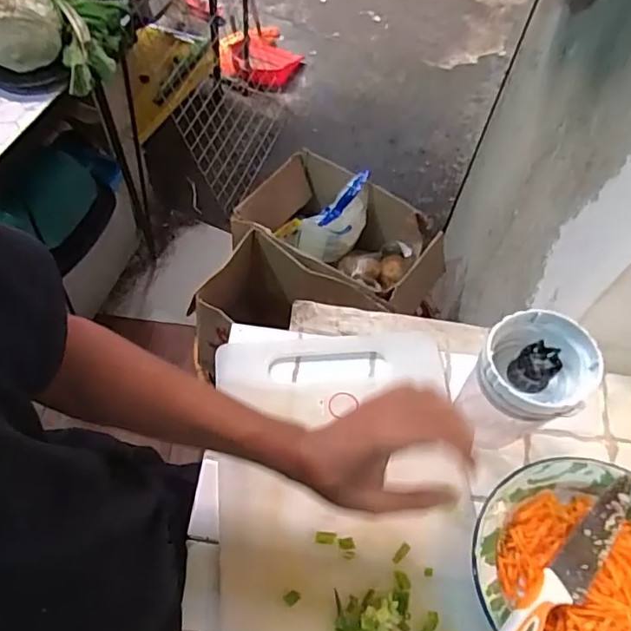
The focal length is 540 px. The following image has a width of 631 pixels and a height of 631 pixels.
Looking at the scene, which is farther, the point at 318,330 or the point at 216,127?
the point at 216,127

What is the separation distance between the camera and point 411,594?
0.484 metres

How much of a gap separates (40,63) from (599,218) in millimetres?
1027

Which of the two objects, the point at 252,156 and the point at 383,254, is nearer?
the point at 383,254

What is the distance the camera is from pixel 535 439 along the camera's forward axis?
584 mm

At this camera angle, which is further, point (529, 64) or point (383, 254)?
point (383, 254)

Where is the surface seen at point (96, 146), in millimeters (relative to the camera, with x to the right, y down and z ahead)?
(-623, -476, 1525)

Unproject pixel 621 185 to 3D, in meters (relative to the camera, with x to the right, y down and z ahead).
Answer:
(0.310, -0.130, 0.609)

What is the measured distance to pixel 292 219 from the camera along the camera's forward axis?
1.146m

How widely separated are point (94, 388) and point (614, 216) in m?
0.557

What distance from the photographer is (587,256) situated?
0.668 metres

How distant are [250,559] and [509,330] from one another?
0.321 meters

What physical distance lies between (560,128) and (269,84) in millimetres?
1665

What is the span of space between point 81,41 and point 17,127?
204mm

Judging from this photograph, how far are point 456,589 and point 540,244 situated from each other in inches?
19.39

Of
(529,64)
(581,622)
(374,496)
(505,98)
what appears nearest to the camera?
(374,496)

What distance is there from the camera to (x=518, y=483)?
52.8 centimetres

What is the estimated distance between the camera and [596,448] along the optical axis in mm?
578

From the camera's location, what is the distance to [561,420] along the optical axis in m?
0.593

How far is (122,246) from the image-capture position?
156.2 cm

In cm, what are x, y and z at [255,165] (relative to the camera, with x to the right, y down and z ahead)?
(-23.3, -55.5, 207.4)

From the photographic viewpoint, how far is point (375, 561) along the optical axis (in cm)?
49.7

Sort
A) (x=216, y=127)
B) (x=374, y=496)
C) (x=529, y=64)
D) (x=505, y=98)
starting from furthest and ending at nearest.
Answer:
(x=216, y=127) → (x=505, y=98) → (x=529, y=64) → (x=374, y=496)
